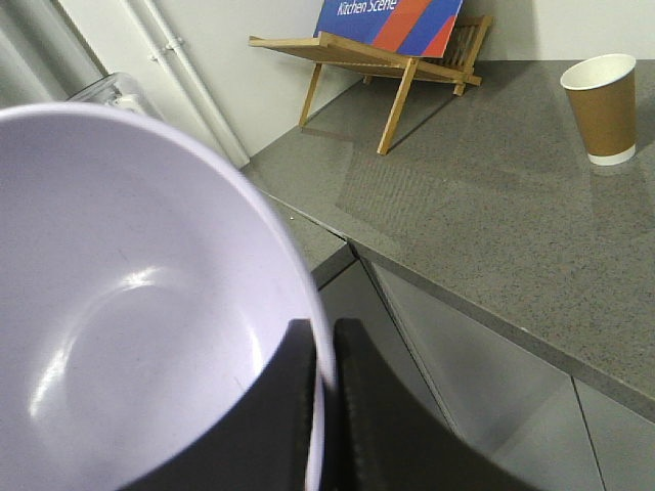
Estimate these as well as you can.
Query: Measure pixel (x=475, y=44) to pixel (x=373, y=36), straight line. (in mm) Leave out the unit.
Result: 221
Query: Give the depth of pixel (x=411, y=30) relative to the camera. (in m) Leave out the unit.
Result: 1.010
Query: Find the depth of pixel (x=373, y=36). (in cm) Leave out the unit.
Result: 112.6
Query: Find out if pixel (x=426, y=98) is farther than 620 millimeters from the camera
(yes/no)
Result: Yes.
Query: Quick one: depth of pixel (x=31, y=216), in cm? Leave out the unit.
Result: 15.8
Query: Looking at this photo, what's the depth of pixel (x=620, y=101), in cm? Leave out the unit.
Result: 65.2
